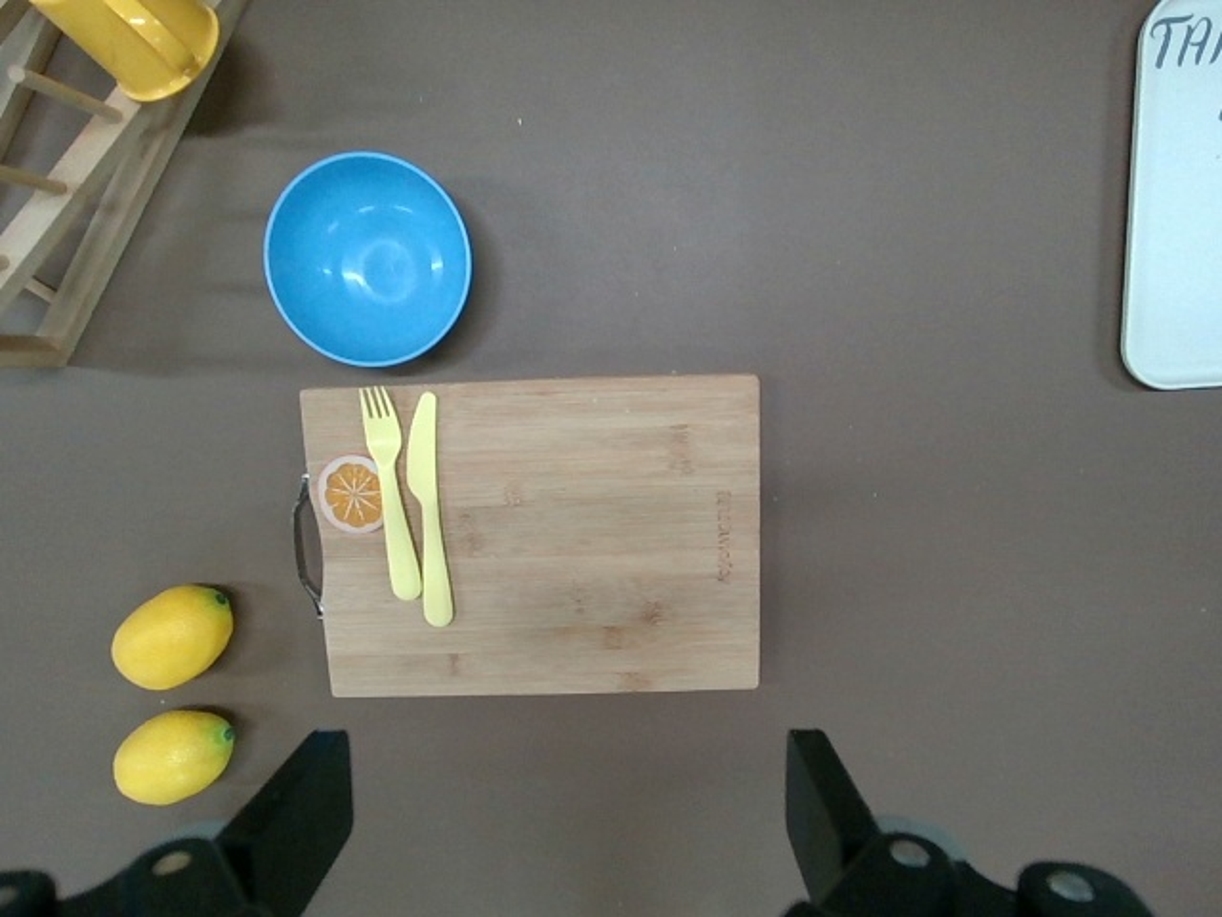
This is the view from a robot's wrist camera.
The board is roughly 0.322 meters across.
The distance separating the bowl @ [367, 258] and the board @ [543, 533] is roughly 0.229 meters.
